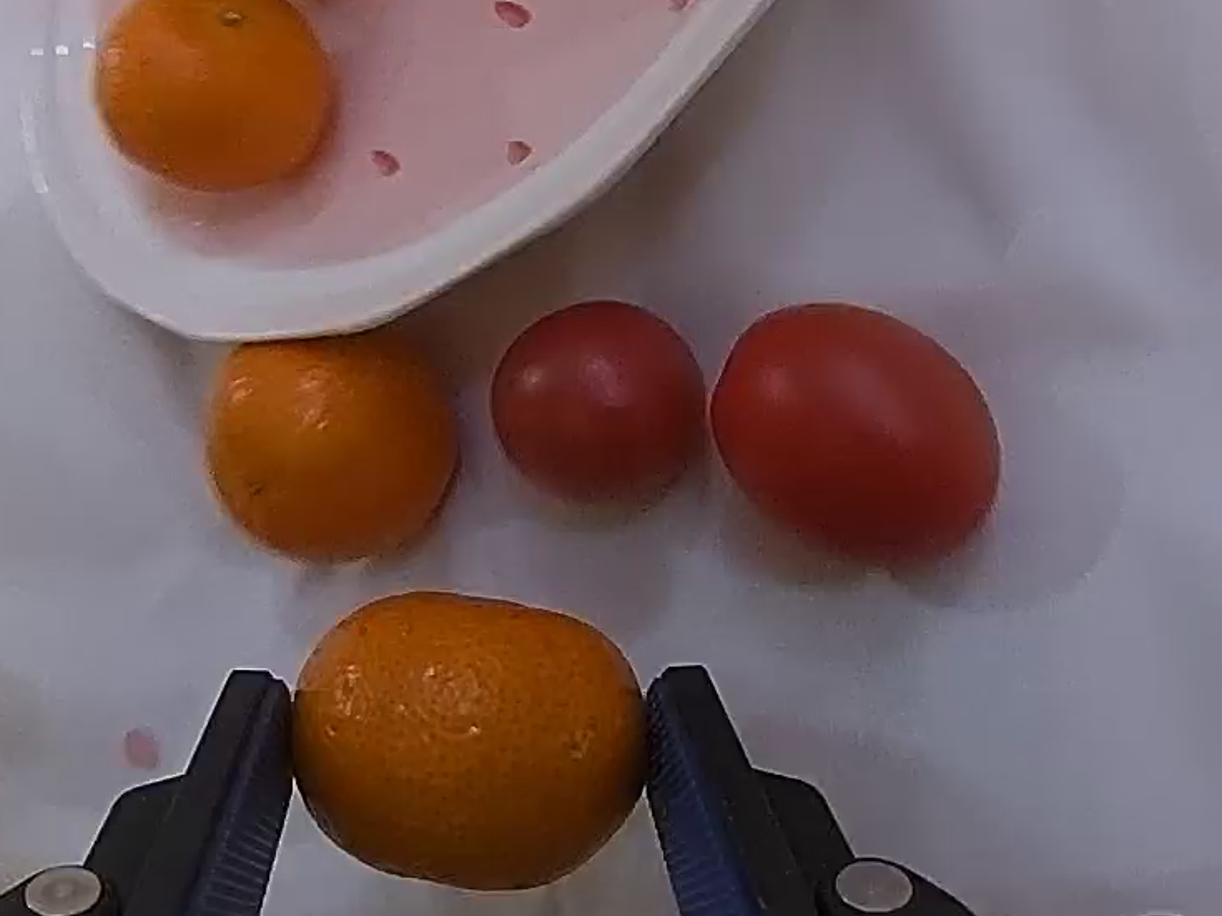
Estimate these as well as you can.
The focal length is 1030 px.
Which half of the picture would contain the loose mandarin @ column 331, row 443, left or right, after a flip that keeps the left and right edges where they are?
left

If I add a logo on one half, which half keeps it off the loose mandarin @ column 331, row 443, right or left?
right

Hit the pink strawberry-patterned plate @ column 245, row 306 sideways toward the nearest side edge of the frame. Which way is that, right or left?
left

